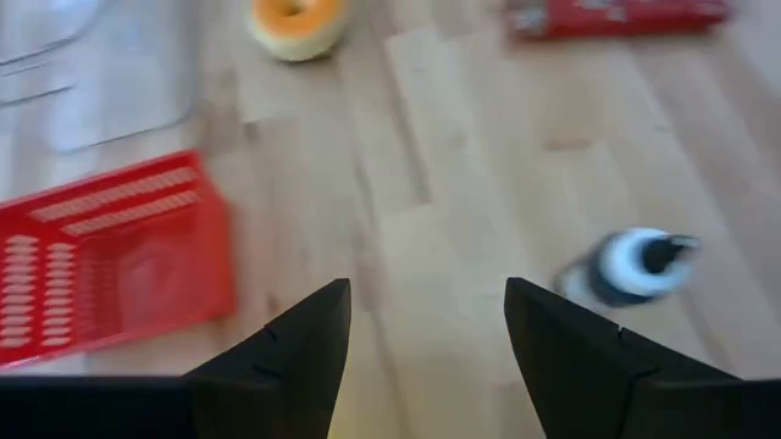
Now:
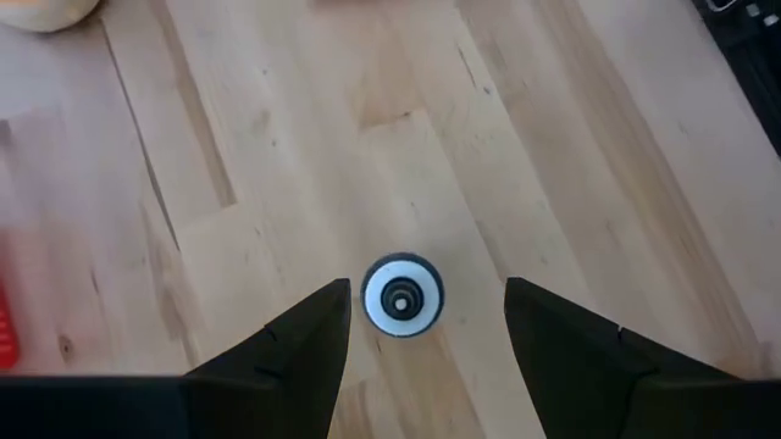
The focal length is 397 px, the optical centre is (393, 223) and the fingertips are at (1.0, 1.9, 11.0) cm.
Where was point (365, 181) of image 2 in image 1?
[547, 195]
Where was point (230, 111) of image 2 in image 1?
[432, 129]
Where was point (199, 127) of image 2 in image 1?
[406, 138]
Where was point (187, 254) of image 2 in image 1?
[386, 239]
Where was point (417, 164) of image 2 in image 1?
[596, 185]
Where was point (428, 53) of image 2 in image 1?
[607, 95]
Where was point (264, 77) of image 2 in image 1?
[464, 105]
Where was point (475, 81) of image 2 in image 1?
[650, 121]
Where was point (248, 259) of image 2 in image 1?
[438, 250]
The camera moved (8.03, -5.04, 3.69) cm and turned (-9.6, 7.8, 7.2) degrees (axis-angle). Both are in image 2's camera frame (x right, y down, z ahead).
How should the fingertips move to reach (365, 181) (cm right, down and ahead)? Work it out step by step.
In image 1: (547, 195)
Lens distortion: small
Without the rotation = (547, 195) rotated by (9.6, -7.8, -7.2) degrees = (482, 114)
Shift in x = 482 − 365 = 117 px
Pixels from centre = 482 − 393 = 89 px
Depth = (focal length × move right − pixels from centre × move ahead) / shift = (397 × 8.03 − 89 × 3.69) / 117 = (3187.91 − 328.41) / 117 = 2859.5 / 117 = 24.4 cm
Right of the camera = (x − centre x) × depth / focal length = (365 − 393) × 24.4 / 397 = -1.7 cm
Down from the camera = (y − centre y) × depth / focal length = (181 − 223) × 24.4 / 397 = -2.6 cm
From the fingertips = (right, down, depth) − fingertips = (-1.7, -2.6, 24.4) − (1.0, 1.9, 11.0) = (-2.7, -4.5, 13.4) cm
Would closing now pinch that exact spot? no
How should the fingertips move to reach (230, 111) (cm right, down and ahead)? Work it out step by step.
In image 1: (432, 129)
Lens distortion: small
Without the rotation = (432, 129) rotated by (9.6, -7.8, -7.2) degrees = (361, 55)
Shift in x = 361 − 230 = 131 px
Pixels from centre = 361 − 393 = -32 px
Depth = (focal length × move right − pixels from centre × move ahead) / shift = (397 × 8.03 − (-32) × 3.69) / 131 = (3187.91 − (-118.08)) / 131 = 3305.99 / 131 = 25.2 cm
Right of the camera = (x − centre x) × depth / focal length = (230 − 393) × 25.2 / 397 = -10.3 cm
Down from the camera = (y − centre y) × depth / focal length = (111 − 223) × 25.2 / 397 = -7.1 cm
From the fingertips = (right, down, depth) − fingertips = (-10.3, -7.1, 25.2) − (1.0, 1.9, 11.0) = (-11.3, -9.0, 14.2) cm
Would closing now pinch that exact spot? no
